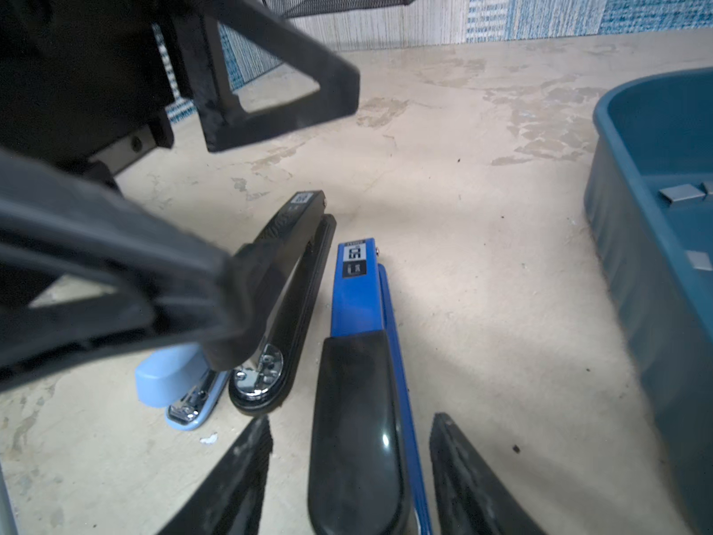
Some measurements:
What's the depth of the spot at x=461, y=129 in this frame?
32.2cm
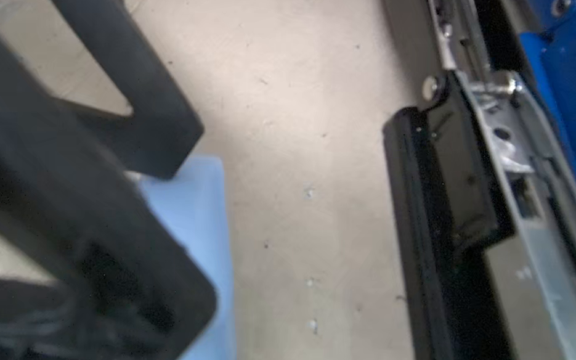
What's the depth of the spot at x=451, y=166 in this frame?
12.2cm
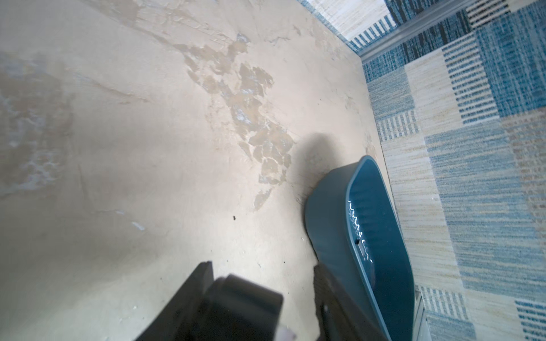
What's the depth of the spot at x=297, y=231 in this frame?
24.5cm
